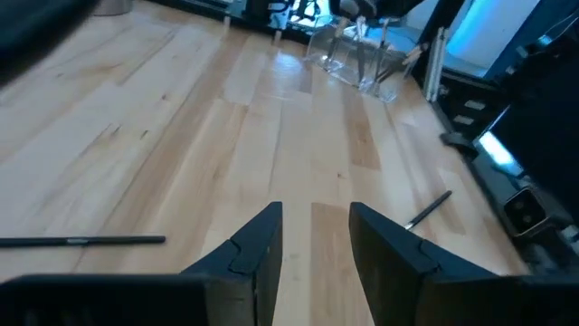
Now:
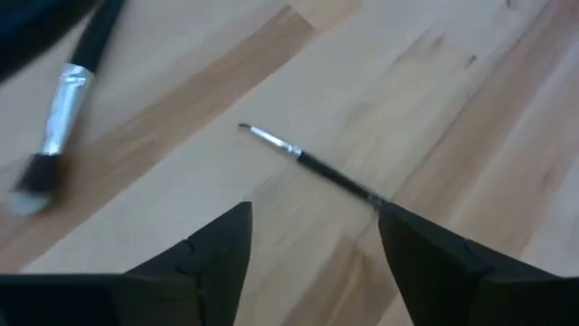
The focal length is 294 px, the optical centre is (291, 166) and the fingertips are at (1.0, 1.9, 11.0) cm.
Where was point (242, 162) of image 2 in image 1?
out of view
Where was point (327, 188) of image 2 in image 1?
[30, 254]
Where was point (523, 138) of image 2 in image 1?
[193, 160]
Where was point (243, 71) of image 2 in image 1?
out of view
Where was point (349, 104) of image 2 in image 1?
[44, 192]
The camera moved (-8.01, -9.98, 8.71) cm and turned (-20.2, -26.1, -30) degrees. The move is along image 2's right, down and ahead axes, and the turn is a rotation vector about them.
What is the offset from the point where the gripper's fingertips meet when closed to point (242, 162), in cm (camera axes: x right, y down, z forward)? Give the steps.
In image 1: out of view, so can't triangulate
Depth ≈ 15.4 cm
Right of the camera = (x - centre x) × depth / focal length = (242 - 291) × 15.4 / 294 = -2.6 cm
Down from the camera = (y - centre y) × depth / focal length = (162 - 166) × 15.4 / 294 = -0.2 cm
From the fingertips = (right, down, depth) - fingertips = (-2.6, -0.2, 15.4) - (1.0, 1.9, 11.0) = (-3.6, -2.1, 4.4) cm
Between the fingers? no
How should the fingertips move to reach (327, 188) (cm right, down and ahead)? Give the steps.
In image 1: (30, 254)
Lens distortion: small
With the camera's turn undone = (30, 254) rotated by (20.2, 26.1, 30) degrees = (220, 61)
Parallax in y = 61 - 188 = -127 px
Pixels from centre = 61 - 166 = -105 px
Depth = (focal length × move down - pixels from centre × move ahead) / parallax = (294 × (-9.98) - (-105) × 8.71) / (-127) = (-2934.12 - (-914.55)) / (-127) = -2019.57 / (-127) = 15.9 cm
Right of the camera = (x - centre x) × depth / focal length = (327 - 291) × 15.9 / 294 = 1.9 cm
Down from the camera = (y - centre y) × depth / focal length = (188 - 166) × 15.9 / 294 = 1.2 cm
From the fingertips = (right, down, depth) - fingertips = (1.9, 1.2, 15.9) - (1.0, 1.9, 11.0) = (0.9, -0.7, 4.9) cm
Between the fingers? no
